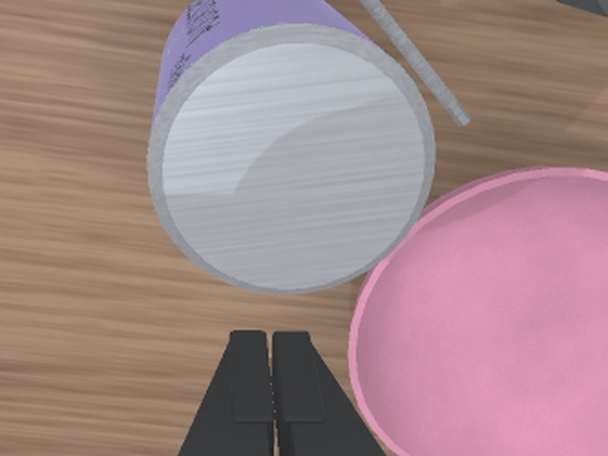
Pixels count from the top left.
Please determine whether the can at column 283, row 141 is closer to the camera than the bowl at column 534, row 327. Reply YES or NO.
YES
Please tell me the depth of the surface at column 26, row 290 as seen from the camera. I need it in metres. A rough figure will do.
0.31
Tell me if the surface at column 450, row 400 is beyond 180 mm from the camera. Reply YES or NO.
YES
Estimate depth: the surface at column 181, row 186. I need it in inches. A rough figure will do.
7
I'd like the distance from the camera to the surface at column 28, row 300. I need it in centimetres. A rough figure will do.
32
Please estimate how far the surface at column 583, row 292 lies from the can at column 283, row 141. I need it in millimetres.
208
